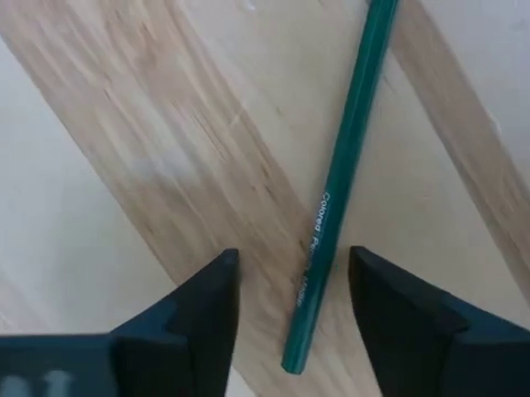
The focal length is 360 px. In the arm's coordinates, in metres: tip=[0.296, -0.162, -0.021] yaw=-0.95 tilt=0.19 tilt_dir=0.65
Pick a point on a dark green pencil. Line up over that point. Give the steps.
Dark green pencil: at (337, 199)
Going straight down, the gripper lands at: (293, 264)
Error right in the picture: about 0.010 m
Error up in the picture: about 0.022 m
Picture right, in the arm's axes = (cos(yaw), sin(yaw)) = (cos(-0.95), sin(-0.95)) = (0.582, -0.813)
Picture up, in the arm's axes = (-sin(yaw), cos(yaw)) = (0.813, 0.582)
Move = error right * picture right + error up * picture up = 0.010 * (0.582, -0.813) + 0.022 * (0.813, 0.582) = (0.024, 0.005) m
Goal = tip + move = (0.296, -0.162) + (0.024, 0.005) = (0.320, -0.157) m
Length of the move = sqrt(0.024^2 + 0.005^2) = 0.025 m
Already lined up (within 0.02 m)? 0.025 >= 0.02, so no
